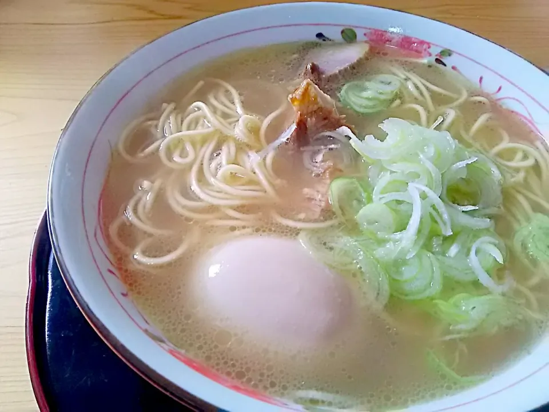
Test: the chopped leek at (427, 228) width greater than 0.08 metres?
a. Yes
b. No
b
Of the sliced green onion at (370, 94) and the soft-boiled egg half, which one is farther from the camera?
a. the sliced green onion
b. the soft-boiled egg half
a
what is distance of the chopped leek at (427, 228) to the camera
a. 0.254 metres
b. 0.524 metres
a
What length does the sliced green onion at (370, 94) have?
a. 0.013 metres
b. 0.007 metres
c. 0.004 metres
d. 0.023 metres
d
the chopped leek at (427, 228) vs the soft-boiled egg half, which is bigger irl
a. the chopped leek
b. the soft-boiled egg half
a
